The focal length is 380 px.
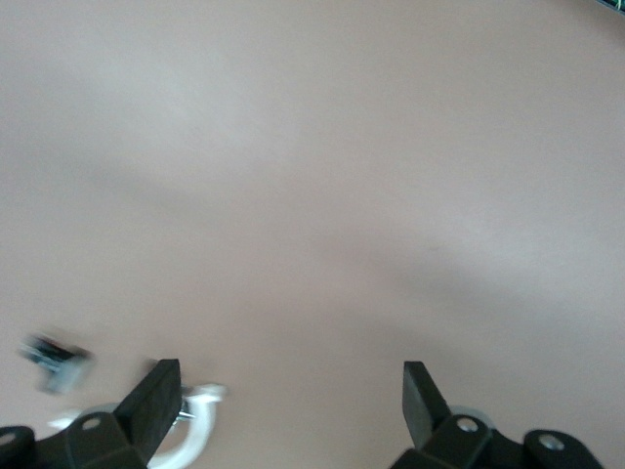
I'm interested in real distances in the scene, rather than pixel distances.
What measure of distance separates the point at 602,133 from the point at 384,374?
370 millimetres

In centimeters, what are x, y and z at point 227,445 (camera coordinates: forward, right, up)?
(47.4, -11.2, -26.0)

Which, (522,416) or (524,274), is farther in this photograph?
(522,416)

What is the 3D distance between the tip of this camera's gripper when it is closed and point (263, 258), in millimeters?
282

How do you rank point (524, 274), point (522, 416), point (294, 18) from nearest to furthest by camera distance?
point (294, 18)
point (524, 274)
point (522, 416)

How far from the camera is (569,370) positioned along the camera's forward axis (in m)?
0.46

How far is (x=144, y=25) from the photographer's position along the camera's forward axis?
40.0 cm

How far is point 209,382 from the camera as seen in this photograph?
0.46 m

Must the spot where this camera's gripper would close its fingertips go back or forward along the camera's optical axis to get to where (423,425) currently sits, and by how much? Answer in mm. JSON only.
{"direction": "back", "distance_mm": 41}

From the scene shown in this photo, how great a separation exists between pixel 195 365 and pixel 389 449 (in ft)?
0.87

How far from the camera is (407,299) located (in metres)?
0.45

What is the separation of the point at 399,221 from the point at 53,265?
40.7 centimetres

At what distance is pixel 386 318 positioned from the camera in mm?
449

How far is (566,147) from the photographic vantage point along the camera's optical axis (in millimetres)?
419

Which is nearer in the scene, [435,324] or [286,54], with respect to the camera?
[286,54]

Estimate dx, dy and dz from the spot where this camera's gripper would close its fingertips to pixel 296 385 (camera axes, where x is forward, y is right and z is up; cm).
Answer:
(29.8, -1.3, -11.7)

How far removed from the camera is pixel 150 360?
458 mm

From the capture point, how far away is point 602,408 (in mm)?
468

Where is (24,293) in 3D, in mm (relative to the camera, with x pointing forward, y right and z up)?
(446, -345, -65)

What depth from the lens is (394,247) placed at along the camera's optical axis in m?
0.44

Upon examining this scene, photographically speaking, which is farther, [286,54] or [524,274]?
[524,274]

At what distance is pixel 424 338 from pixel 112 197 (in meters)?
0.40

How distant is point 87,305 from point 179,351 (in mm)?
121

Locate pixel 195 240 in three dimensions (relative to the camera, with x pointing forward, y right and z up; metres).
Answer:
(0.436, -0.138, -0.002)

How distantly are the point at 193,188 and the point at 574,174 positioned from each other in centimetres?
43.0

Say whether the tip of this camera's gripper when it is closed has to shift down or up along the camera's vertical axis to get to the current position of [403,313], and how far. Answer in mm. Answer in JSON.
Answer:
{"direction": "down", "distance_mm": 26}

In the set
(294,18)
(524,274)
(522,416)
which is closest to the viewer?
(294,18)
